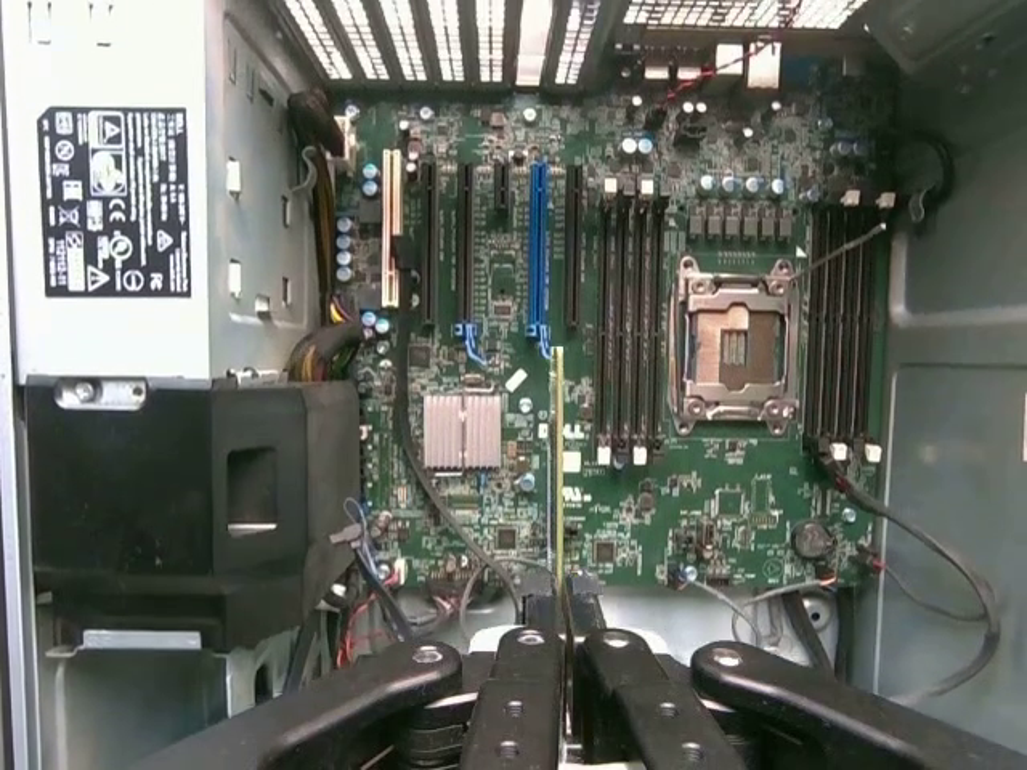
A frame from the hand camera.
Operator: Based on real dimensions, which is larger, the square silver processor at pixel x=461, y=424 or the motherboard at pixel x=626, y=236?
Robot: motherboard
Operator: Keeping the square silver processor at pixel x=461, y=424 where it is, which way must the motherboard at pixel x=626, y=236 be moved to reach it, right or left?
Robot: left
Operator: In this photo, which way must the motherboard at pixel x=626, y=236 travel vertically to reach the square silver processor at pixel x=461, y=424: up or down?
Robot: down
